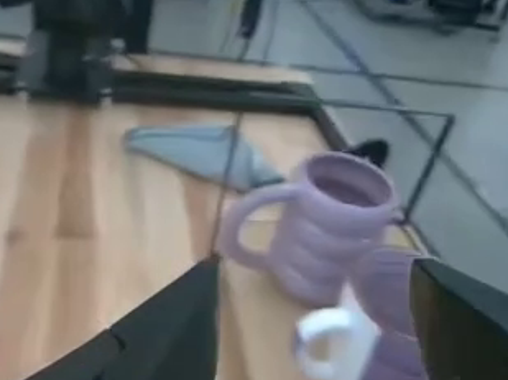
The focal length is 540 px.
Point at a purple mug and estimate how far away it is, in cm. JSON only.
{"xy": [323, 247], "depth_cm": 40.1}
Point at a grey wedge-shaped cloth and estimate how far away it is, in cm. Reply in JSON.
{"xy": [191, 148], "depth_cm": 65.3}
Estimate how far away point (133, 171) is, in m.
0.630
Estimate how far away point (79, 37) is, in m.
0.692
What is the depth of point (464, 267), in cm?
202.9
